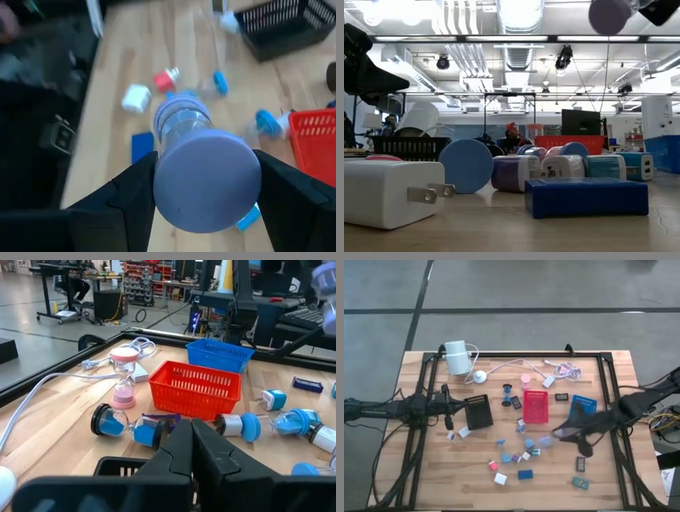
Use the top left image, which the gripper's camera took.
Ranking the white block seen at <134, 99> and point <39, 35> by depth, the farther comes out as point <39, 35>.
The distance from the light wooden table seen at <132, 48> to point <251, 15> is 26.6 centimeters.
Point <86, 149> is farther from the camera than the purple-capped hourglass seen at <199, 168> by 33.4 centimeters.
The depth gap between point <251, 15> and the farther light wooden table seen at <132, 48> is 10.3 centimeters.
